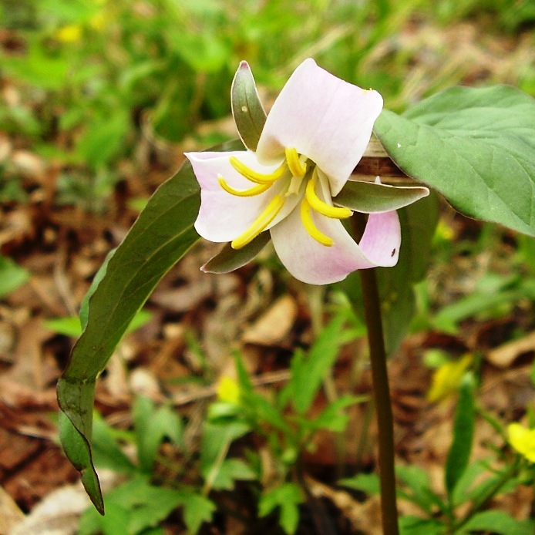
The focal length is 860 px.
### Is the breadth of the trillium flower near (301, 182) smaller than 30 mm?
no

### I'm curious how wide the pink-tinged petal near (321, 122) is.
25 mm

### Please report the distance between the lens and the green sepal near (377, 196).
211 mm

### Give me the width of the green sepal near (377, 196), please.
8 mm

